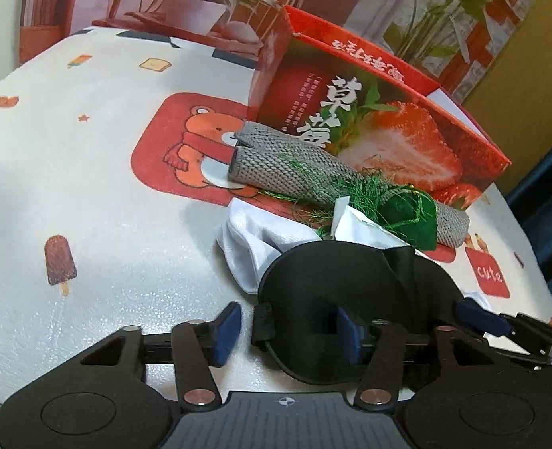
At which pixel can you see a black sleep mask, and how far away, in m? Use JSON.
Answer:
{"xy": [353, 284], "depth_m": 0.177}

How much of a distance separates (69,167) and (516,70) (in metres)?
0.951

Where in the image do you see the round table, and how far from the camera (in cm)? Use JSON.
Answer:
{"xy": [93, 192], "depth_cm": 19.8}

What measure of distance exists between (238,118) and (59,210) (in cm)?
22.3

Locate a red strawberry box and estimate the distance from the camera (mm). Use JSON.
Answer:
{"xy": [373, 120], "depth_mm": 262}

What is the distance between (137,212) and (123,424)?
180 mm

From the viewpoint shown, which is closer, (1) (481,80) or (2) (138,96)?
(2) (138,96)

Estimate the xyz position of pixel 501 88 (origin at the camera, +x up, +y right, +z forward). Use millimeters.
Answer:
(382, 608, 578)

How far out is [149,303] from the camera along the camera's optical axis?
0.166 meters

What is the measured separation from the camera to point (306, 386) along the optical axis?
0.162 metres

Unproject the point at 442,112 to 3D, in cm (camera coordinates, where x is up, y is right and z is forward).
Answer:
(11.3, 16.3, 24.8)

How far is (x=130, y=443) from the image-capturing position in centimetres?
4.0

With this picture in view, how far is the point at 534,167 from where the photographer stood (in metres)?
0.599

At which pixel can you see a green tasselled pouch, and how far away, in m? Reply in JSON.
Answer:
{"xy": [407, 218], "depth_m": 0.249}

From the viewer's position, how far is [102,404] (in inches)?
1.94

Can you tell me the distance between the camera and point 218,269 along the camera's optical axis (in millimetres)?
200

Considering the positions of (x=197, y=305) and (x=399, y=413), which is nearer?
(x=399, y=413)

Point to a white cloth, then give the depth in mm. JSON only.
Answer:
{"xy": [261, 236], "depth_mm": 196}

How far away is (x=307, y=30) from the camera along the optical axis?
38.1 cm

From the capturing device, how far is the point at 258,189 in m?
0.266

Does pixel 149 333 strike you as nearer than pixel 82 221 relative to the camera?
Yes

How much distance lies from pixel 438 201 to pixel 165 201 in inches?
11.43

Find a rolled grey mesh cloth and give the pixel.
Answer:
(285, 168)
